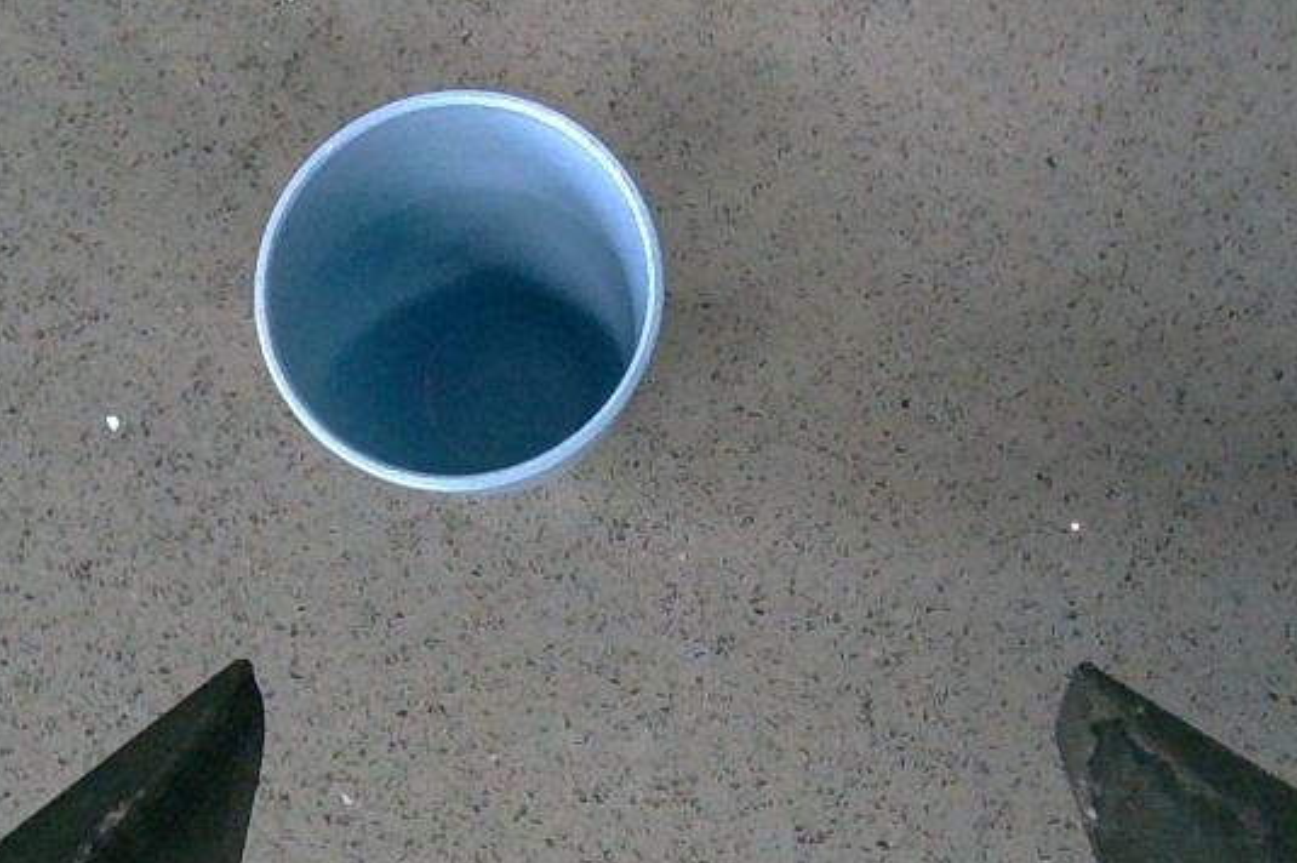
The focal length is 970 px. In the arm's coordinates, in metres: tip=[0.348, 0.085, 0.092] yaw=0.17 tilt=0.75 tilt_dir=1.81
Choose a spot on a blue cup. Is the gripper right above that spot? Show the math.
Blue cup: pixel (461, 272)
Going straight down, the gripper lands at: (622, 706)
Gap right in the picture ≈ -0.044 m
Gap up in the picture ≈ 0.114 m
Picture right, in the arm's axes = (cos(yaw), sin(yaw)) = (cos(0.17), sin(0.17)) = (0.986, 0.169)
Picture up, in the arm's axes = (-sin(yaw), cos(yaw)) = (-0.169, 0.986)
Move = gap right × picture right + gap up × picture up = -0.044 × (0.986, 0.169) + 0.114 × (-0.169, 0.986) = (-0.063, 0.105) m
New position = tip + move = (0.348, 0.085) + (-0.063, 0.105) = (0.285, 0.190) m
Length of the move = √((-0.063)² + 0.105²) = 0.122 m
Lined up (within 0.02 m)? 0.122 ≥ 0.02, so no
